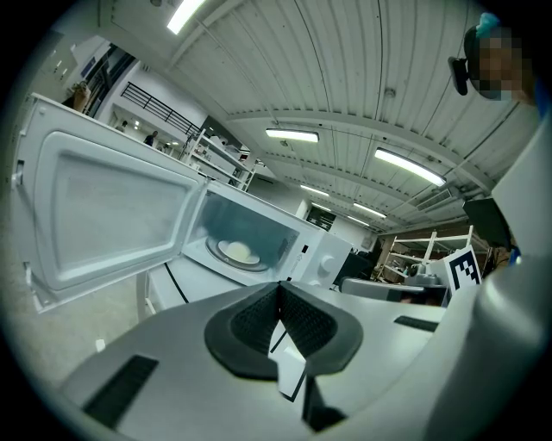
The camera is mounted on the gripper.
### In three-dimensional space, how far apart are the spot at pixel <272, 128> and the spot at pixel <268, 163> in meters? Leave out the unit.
2.04

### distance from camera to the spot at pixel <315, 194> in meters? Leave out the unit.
4.54

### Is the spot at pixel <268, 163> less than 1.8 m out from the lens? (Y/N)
N

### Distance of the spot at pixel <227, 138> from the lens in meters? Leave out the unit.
3.60

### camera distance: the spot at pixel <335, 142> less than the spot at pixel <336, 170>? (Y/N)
Y

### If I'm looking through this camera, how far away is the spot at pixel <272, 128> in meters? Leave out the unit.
2.41

